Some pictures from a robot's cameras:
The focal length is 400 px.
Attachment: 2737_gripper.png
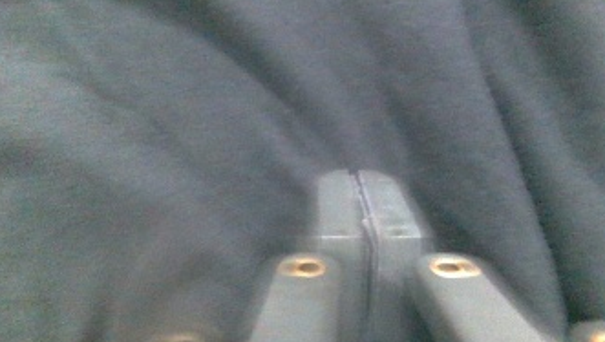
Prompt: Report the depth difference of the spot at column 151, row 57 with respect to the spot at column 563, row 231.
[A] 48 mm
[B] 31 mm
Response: A

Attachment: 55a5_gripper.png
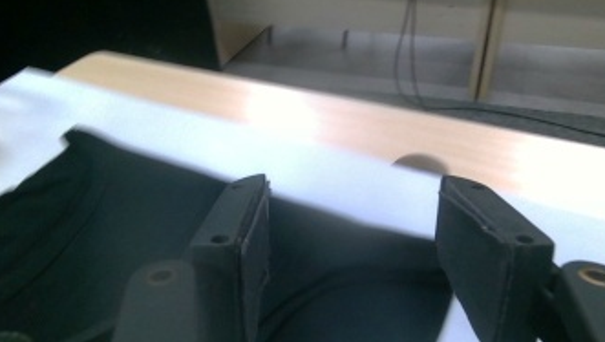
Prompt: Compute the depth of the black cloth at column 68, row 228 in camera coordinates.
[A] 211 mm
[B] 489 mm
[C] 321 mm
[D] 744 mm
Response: C

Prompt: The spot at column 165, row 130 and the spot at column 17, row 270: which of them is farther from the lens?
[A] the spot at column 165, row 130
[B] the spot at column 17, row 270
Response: A

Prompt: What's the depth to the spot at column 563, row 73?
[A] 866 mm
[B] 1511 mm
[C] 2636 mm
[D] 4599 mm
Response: B

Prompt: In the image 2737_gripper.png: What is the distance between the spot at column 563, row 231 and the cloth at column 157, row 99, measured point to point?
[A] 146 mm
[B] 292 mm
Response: A

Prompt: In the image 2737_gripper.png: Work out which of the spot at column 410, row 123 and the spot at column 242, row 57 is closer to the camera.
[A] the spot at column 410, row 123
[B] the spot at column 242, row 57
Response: A

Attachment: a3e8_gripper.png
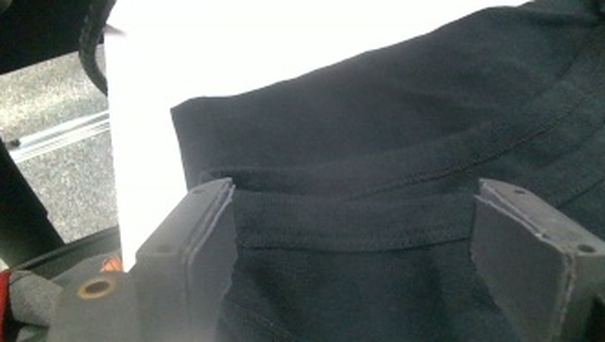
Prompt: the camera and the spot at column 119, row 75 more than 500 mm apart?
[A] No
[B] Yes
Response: A

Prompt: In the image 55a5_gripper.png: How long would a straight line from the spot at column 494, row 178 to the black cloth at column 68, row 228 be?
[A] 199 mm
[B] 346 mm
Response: B

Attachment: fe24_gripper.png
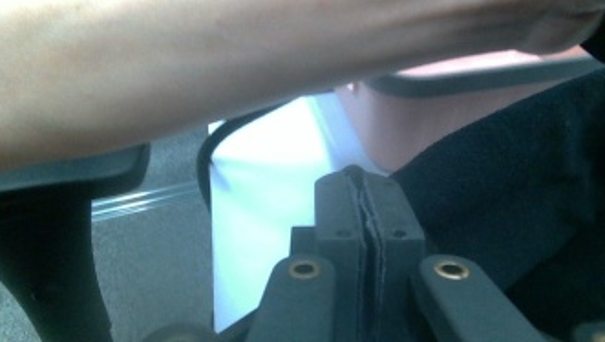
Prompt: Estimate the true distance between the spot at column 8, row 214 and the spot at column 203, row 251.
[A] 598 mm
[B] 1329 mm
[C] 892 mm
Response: C

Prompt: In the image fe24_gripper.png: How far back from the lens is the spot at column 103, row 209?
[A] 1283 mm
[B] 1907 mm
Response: A

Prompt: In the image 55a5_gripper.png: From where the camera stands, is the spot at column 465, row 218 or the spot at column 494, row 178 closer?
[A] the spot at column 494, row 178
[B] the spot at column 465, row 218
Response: B

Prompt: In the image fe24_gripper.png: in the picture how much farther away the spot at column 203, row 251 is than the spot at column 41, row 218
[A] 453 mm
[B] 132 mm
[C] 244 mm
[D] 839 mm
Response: D

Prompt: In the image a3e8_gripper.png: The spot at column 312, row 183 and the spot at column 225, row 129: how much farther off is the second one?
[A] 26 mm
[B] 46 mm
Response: A

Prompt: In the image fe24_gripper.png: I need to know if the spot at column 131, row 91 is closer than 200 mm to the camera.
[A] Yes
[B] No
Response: A

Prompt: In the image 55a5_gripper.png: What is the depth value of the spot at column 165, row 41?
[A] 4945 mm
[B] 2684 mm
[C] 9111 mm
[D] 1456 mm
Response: D

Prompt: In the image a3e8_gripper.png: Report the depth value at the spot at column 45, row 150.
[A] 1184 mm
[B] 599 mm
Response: A

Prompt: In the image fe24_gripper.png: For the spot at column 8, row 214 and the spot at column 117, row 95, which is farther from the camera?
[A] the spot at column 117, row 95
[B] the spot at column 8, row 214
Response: B

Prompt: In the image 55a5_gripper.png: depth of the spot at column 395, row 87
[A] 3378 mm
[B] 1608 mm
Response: B

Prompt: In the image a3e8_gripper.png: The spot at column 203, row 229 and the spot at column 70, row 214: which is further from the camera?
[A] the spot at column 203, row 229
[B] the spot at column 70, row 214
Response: B

